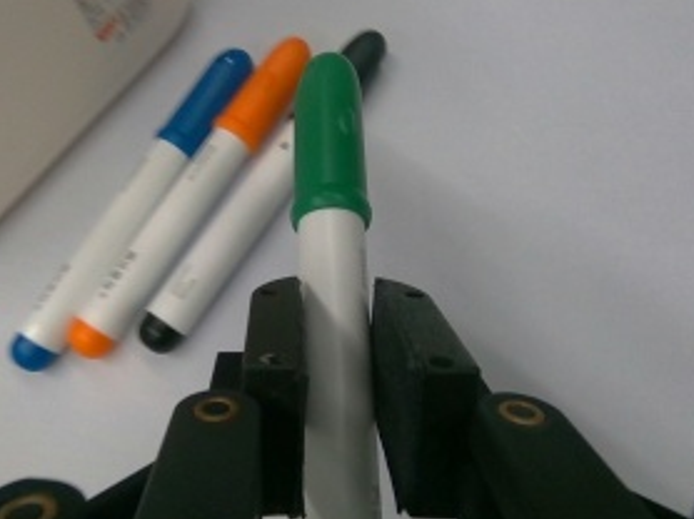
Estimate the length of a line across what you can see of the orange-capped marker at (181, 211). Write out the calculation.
True size ≈ 13.4 cm
Edges: (81, 352), (303, 41)
Size in pixels = √((303 − 81)² + (352 − 41)²) = 382 px
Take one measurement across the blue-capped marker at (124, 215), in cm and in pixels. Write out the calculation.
True size ≈ 13.4 cm
Edges: (23, 367), (235, 50)
Size in pixels = √((235 − 23)² + (367 − 50)²) = 381 px
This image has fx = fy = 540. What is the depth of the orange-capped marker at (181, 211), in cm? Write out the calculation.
Distance from the camera = focal length × true size / size in pixels = 540 × 13.4 / 382 = 18.9 cm
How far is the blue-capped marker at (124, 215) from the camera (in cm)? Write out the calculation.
Distance from the camera = focal length × true size / size in pixels = 540 × 13.4 / 381 = 19.0 cm
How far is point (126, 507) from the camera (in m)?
0.063
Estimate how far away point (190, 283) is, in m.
0.174
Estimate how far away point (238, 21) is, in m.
0.222
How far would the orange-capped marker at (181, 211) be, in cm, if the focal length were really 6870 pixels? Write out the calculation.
Distance from the camera = focal length × true size / size in pixels = 6870 × 13.4 / 382 = 241.0 cm
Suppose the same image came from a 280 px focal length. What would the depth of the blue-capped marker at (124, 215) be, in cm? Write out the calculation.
Distance from the camera = focal length × true size / size in pixels = 280 × 13.4 / 381 = 9.8 cm
